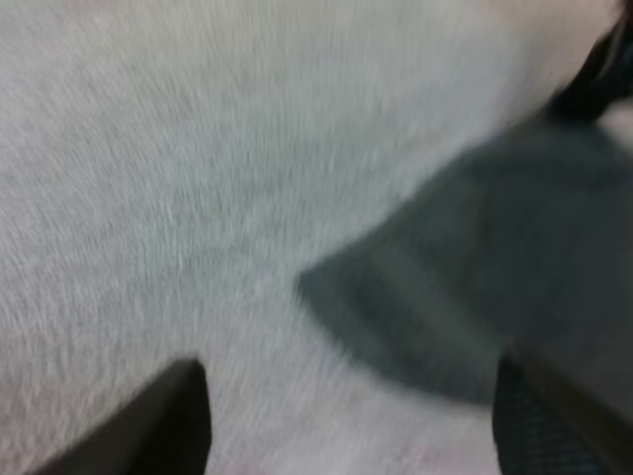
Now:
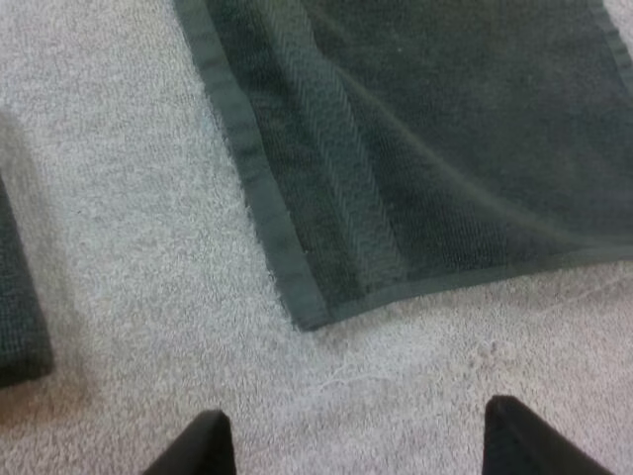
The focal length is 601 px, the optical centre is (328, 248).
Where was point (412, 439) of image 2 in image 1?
out of view
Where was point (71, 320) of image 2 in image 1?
out of view
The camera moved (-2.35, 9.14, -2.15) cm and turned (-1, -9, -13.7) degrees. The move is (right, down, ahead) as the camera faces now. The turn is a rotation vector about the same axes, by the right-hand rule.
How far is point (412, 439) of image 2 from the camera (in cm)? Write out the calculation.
Match in image 1: out of view, so can't triangulate
Depth ~ 25.4 cm
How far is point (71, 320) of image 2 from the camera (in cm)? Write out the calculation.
Match in image 1: out of view, so can't triangulate
Depth ~ 22.6 cm
